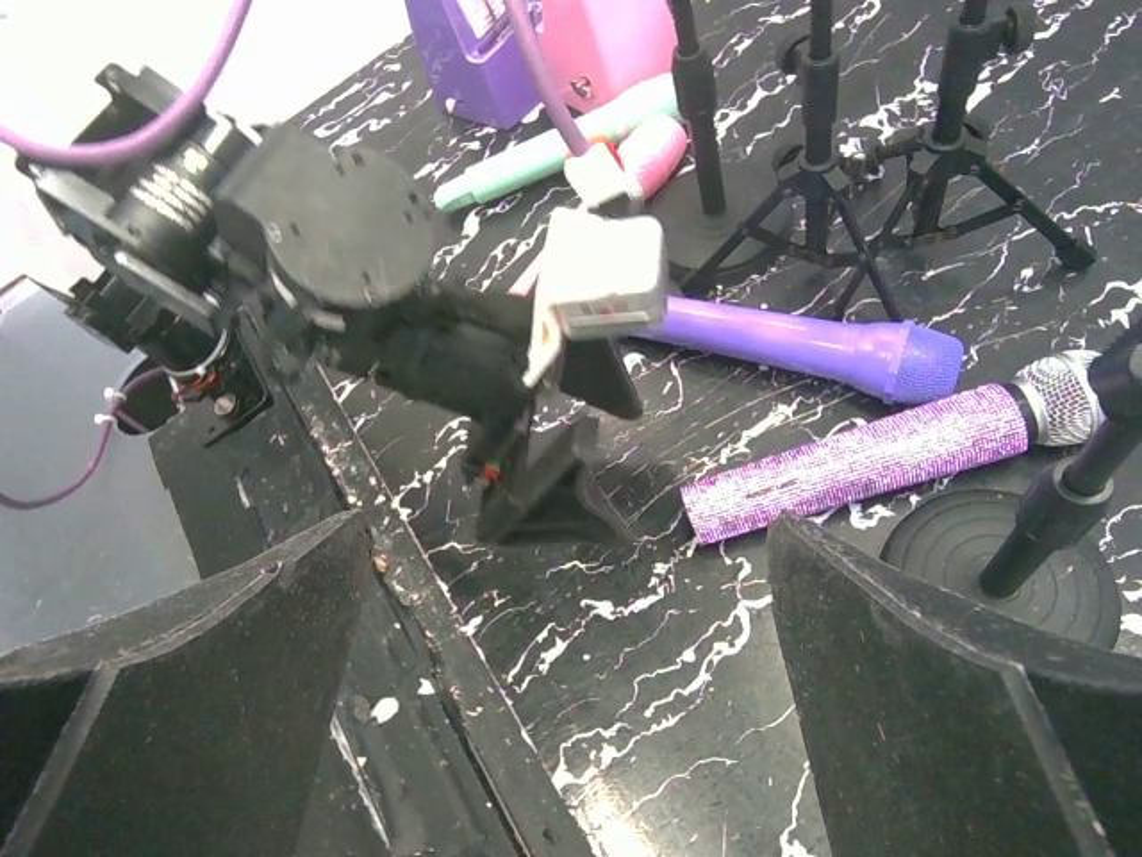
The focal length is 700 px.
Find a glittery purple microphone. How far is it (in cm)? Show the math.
Position in the image: (989, 424)
Edges: (887, 418), (906, 486)
Apparent size = √((906 - 887)² + (486 - 418)²) = 71 px
Real size ≈ 3.9 cm
Distance = focal length · real size / apparent size = 700 · 3.9 / 71 = 38.5 cm
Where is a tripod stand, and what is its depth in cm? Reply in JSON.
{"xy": [810, 174], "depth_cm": 40.0}
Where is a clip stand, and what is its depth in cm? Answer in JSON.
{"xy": [700, 209], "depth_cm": 51.6}
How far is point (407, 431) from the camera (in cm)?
52.5
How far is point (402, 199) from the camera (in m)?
0.238
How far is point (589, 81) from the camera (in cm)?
59.0
